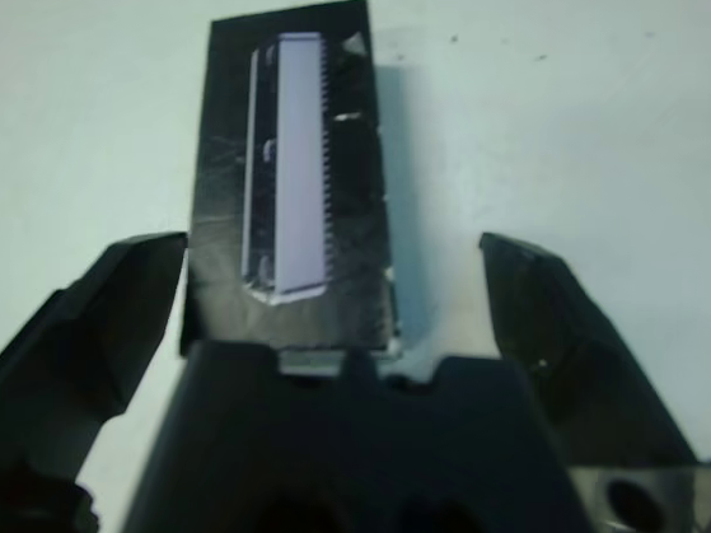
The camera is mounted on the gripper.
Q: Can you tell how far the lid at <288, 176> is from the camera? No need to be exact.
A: 11 cm
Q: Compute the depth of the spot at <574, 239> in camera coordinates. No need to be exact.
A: 12 cm
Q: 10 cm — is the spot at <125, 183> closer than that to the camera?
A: no
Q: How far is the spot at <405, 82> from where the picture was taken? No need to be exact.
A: 15 cm
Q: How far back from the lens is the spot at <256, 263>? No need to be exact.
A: 10 cm
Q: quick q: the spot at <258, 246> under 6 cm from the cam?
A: no
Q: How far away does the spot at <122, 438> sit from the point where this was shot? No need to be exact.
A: 13 cm
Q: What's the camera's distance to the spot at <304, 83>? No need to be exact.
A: 12 cm
